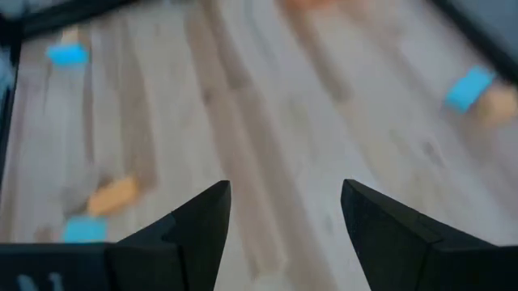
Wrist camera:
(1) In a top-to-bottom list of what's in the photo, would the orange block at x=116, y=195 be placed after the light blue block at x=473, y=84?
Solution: yes
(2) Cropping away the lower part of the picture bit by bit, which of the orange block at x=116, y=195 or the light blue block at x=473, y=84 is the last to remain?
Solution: the light blue block
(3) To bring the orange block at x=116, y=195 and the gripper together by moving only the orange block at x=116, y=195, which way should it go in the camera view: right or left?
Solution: right
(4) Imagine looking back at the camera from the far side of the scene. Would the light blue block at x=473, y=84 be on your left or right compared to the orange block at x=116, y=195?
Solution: left
